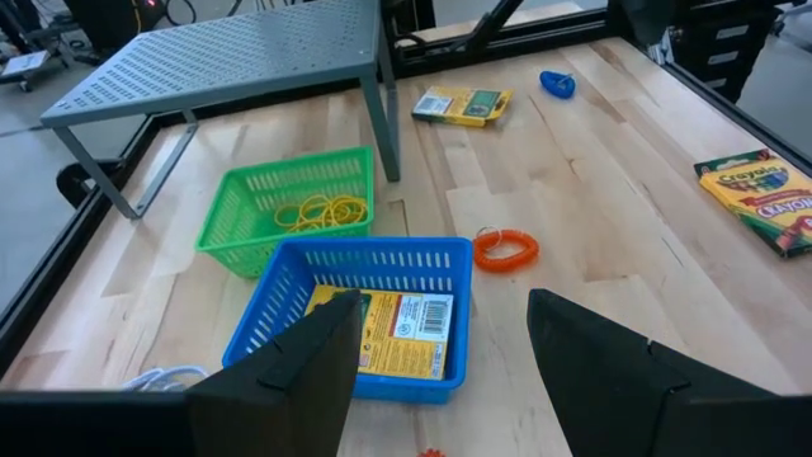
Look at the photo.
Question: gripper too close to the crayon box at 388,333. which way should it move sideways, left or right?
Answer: right

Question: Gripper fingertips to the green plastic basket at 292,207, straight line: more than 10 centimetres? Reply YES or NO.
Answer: YES

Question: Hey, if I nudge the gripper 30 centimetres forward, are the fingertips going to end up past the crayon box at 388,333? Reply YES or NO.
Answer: YES

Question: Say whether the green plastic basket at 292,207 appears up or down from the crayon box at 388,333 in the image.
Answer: up

